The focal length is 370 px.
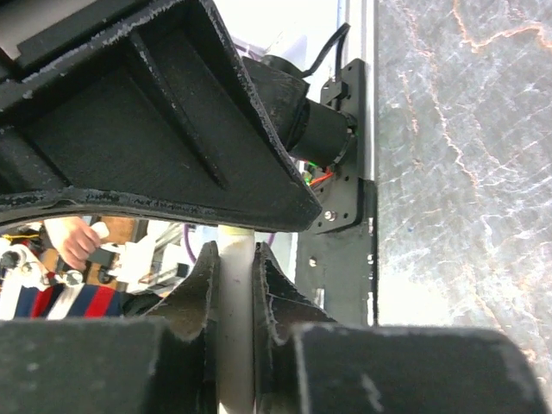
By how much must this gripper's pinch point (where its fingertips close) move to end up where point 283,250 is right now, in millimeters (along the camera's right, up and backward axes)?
(23, -37, -320)

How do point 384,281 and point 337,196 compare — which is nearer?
point 384,281

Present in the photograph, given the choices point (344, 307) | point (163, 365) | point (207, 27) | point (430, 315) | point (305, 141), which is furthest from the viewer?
point (305, 141)

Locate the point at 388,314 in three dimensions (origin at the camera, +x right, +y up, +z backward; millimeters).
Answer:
(90, -87, -309)

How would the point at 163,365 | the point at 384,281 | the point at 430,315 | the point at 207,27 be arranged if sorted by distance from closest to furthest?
the point at 163,365
the point at 207,27
the point at 430,315
the point at 384,281

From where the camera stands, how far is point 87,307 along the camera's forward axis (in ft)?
3.286

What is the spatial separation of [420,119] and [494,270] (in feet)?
0.483

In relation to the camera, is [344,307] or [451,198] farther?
[344,307]

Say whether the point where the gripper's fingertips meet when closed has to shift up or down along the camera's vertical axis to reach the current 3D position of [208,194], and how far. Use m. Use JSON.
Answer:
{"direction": "up", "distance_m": 0.021}

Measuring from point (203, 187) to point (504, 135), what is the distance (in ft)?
0.794

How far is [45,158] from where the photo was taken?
0.277ft

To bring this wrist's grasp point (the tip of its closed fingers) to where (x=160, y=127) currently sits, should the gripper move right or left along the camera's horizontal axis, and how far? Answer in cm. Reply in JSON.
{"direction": "left", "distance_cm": 1.8}

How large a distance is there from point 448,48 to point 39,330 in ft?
1.225

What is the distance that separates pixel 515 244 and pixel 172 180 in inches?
8.93

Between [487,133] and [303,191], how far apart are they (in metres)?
0.214

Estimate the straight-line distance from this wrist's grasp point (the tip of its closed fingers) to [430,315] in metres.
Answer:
0.189

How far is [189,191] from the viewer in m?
0.105

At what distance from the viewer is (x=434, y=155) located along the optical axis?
0.314 meters

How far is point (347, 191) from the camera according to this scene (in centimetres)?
37.9

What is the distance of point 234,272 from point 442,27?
0.331 m

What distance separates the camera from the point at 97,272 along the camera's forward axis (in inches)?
38.38

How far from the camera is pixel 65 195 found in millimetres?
81

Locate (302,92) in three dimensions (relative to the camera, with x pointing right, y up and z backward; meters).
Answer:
(0.023, 0.103, -0.339)

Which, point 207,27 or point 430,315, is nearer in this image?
point 207,27

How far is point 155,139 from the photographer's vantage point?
101 mm

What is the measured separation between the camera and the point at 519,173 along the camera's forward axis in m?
0.252

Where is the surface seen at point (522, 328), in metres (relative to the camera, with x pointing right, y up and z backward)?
(0.141, -0.070, -0.226)
